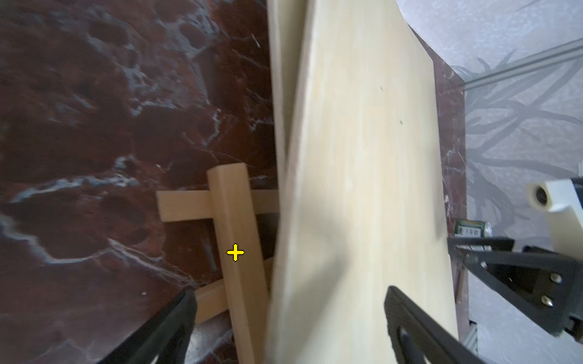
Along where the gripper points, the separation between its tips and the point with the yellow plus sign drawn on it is 3.8 centimeters.
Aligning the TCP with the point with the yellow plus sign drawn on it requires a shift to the left.
